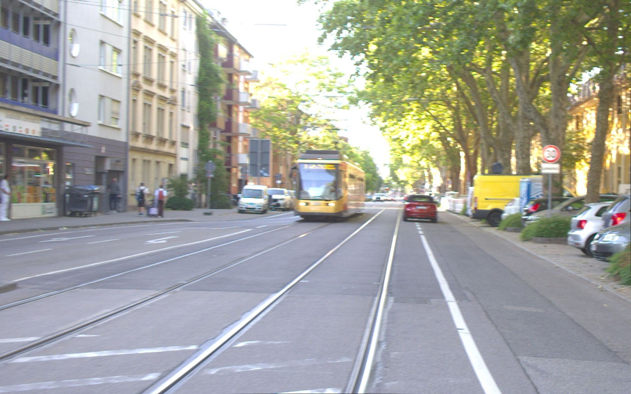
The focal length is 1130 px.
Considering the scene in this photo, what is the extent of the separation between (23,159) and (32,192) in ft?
5.44

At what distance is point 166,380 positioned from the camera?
8.98 m

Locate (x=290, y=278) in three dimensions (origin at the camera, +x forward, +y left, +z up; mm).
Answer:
(19402, 401, -1474)

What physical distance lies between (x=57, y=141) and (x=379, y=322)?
3315 centimetres

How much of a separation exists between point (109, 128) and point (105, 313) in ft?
146

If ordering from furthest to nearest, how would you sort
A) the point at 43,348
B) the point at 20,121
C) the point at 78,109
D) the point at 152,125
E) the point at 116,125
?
the point at 152,125, the point at 116,125, the point at 78,109, the point at 20,121, the point at 43,348

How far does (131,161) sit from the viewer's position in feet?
202

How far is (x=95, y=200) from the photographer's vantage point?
50.6 m

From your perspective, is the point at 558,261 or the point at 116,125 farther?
the point at 116,125

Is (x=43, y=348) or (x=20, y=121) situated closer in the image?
(x=43, y=348)

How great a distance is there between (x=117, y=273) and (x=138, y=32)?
4416cm

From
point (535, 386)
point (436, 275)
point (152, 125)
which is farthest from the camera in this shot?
point (152, 125)

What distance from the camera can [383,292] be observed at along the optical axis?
1725 centimetres

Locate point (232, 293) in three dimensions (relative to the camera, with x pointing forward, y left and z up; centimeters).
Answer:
(1642, 119, -146)

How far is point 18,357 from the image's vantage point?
1014 cm

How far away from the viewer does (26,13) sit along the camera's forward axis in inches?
1958

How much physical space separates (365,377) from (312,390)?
92 centimetres

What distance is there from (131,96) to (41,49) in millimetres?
14650

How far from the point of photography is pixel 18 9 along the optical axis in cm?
4875

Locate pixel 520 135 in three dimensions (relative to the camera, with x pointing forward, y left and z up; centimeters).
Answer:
(6736, -1237, 343)

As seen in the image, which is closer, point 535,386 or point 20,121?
point 535,386

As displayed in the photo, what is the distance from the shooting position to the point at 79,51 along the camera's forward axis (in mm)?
51535

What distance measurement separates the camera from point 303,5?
6841 centimetres
